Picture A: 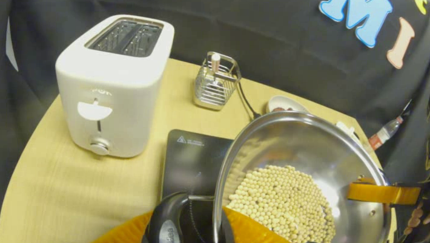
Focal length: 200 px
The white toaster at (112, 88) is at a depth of 18.3 cm.
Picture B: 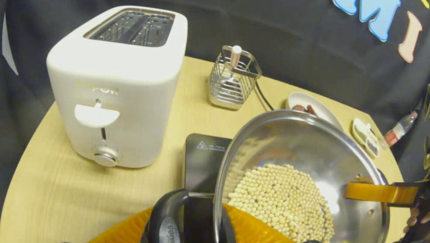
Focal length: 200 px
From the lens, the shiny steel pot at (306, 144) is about 27.2 cm away.
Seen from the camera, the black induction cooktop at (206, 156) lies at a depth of 25.1 cm.
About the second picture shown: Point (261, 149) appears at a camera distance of 24.9 cm.
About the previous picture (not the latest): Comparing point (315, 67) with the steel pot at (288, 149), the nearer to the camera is the steel pot at (288, 149).
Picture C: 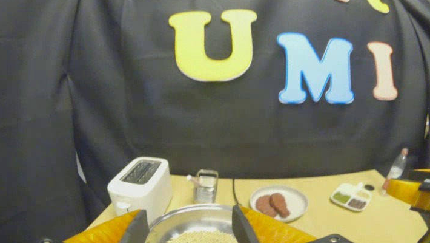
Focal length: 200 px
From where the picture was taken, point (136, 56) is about 71.5 cm away.
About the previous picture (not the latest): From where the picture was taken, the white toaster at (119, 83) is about 13.8 cm away.
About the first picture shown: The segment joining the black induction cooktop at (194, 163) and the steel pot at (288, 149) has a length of 14.1 cm.
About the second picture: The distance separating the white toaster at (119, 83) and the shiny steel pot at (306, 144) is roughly 26.6 cm.
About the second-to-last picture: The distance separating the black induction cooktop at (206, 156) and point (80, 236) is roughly 20.7 cm.
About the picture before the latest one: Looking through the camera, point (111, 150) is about 20.3 cm away.
